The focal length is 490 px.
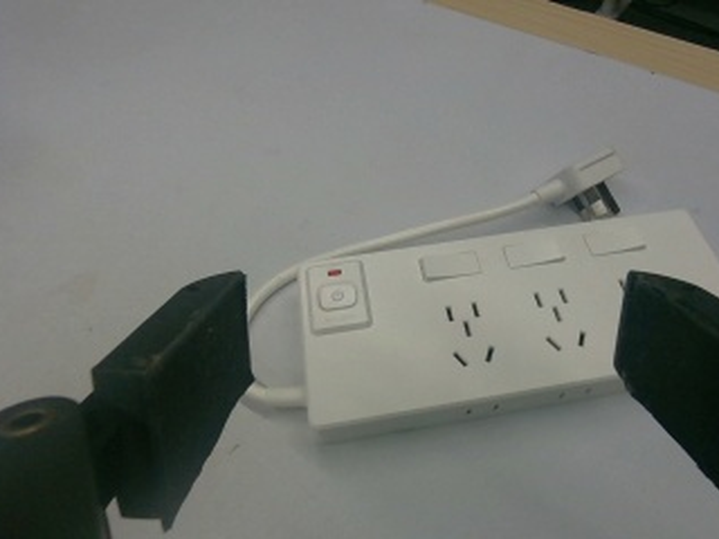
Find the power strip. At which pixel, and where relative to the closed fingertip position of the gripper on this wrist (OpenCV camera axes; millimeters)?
(497, 322), offset (50, 16, 115)

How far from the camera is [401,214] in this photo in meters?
0.299

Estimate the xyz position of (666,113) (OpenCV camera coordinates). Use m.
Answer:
(0.217, -0.110, 0.330)

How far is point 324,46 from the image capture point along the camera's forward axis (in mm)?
404

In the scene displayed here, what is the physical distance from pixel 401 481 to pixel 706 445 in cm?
16.2

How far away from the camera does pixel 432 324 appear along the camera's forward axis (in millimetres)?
229

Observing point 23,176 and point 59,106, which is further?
point 59,106

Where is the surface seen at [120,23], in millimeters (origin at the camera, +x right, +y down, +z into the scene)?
(-211, -218, 442)

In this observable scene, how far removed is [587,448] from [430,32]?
342 millimetres

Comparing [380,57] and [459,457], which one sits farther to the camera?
[380,57]

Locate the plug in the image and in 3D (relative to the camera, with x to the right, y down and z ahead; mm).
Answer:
(589, 183), at (127, -48, 260)

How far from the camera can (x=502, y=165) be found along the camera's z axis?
0.316 meters

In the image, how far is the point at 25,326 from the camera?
0.898 ft

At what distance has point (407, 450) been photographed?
0.729 ft

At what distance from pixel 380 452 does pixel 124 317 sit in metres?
0.158

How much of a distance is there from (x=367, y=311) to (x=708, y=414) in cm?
17.0

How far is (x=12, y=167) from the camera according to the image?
1.134ft

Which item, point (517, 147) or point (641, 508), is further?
point (517, 147)

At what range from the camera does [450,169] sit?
0.317 meters
